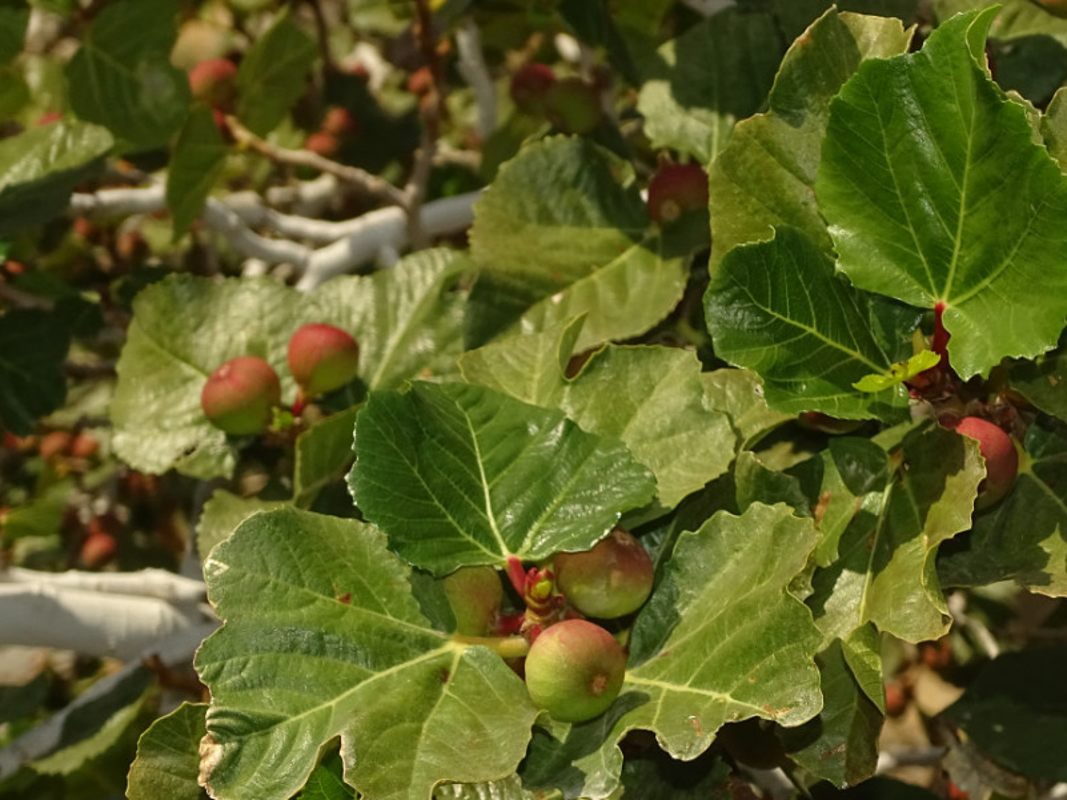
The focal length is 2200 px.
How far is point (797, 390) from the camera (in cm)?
55.9
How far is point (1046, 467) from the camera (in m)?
0.574
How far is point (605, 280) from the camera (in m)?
0.710
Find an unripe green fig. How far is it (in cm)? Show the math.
Location: (574, 670)
Endpoints: (542, 710), (605, 630)
Size in pixels = √((605 - 542)² + (710 - 630)²) = 102 px
True size ≈ 2.4 cm
Distance from the camera = focal length · true size / size in pixels = 2200 · 2.4 / 102 = 51.8 cm
